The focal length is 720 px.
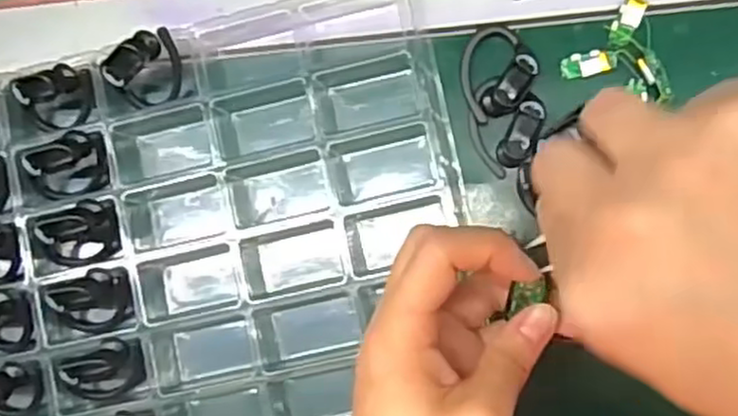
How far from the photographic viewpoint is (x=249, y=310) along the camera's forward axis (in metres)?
0.378

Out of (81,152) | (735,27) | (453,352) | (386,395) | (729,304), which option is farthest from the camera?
(81,152)

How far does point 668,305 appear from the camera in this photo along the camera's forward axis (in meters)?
0.148

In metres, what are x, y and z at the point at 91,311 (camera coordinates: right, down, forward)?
(-0.158, 0.060, 0.434)

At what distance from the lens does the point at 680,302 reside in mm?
147

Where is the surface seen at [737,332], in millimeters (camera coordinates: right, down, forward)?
(76, 26, 142)

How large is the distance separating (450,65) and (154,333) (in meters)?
0.211

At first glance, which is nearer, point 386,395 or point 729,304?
point 729,304

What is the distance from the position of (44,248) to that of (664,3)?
0.357m

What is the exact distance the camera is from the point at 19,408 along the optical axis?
428 mm

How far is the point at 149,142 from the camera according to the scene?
1.388 feet

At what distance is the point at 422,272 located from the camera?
0.820 feet

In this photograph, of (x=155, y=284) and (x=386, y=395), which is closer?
(x=386, y=395)

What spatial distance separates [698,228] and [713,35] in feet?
0.850

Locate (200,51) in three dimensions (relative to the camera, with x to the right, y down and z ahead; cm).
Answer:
(-8.9, -8.4, 39.6)

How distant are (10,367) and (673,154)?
1.202 ft

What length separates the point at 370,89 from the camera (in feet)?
1.304

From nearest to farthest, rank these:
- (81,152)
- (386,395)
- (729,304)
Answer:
(729,304)
(386,395)
(81,152)

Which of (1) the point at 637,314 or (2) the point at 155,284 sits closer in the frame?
(1) the point at 637,314

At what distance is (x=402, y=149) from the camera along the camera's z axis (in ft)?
1.275

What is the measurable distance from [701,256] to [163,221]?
1.097ft

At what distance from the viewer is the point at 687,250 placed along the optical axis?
0.480ft
